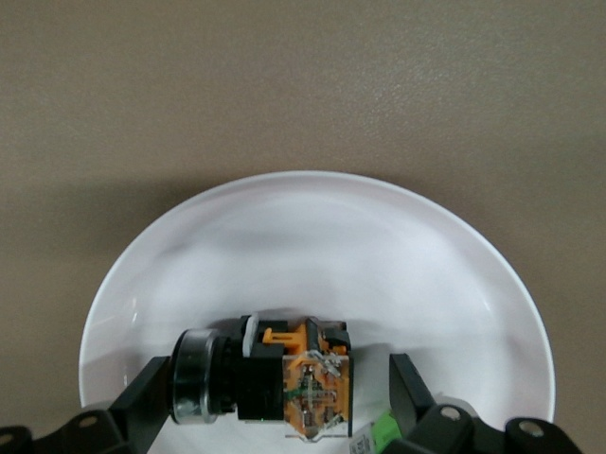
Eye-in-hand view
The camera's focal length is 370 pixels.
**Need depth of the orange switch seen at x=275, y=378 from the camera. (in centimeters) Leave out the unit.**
12.7

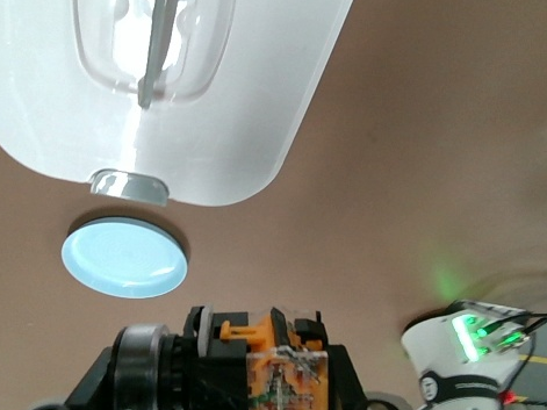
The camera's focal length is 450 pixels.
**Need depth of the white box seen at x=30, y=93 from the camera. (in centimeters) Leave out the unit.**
31.3

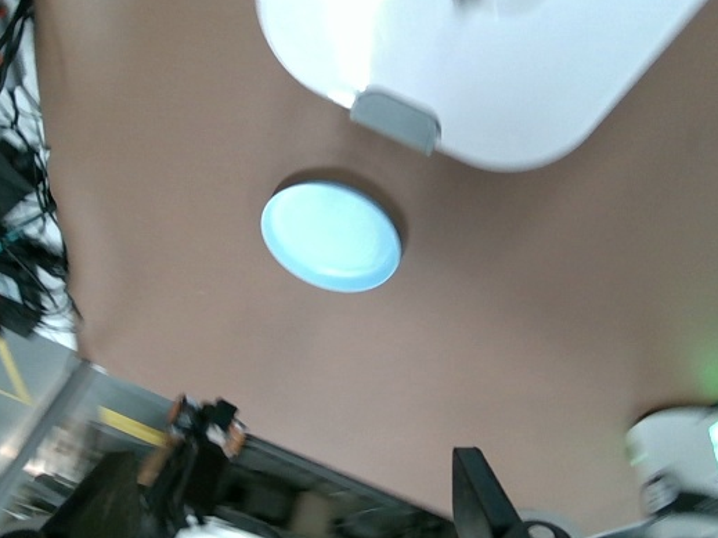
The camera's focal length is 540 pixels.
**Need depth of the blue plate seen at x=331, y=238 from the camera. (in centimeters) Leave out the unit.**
70.3

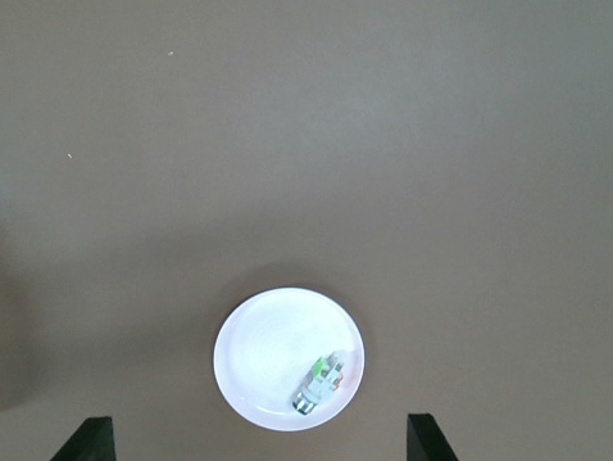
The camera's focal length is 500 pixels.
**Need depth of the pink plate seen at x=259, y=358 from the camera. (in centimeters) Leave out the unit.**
61.3

